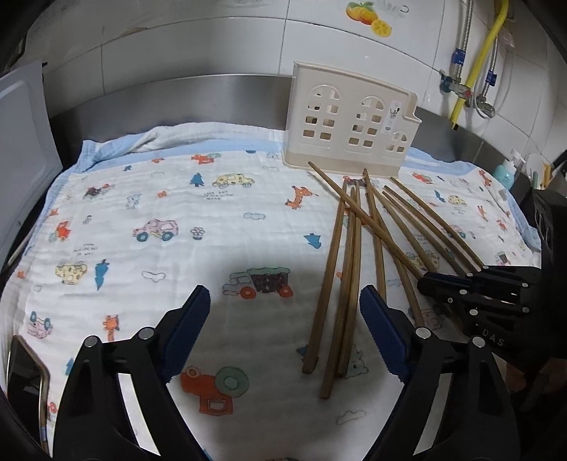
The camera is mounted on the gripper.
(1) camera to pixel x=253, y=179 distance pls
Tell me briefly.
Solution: The depth is 263 millimeters.
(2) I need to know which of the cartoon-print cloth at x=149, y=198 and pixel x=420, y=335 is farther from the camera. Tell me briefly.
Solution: The farther one is the cartoon-print cloth at x=149, y=198.
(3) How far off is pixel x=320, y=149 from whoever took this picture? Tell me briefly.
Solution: About 275 millimeters.
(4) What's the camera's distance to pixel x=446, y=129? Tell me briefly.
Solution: 395 millimeters from the camera.
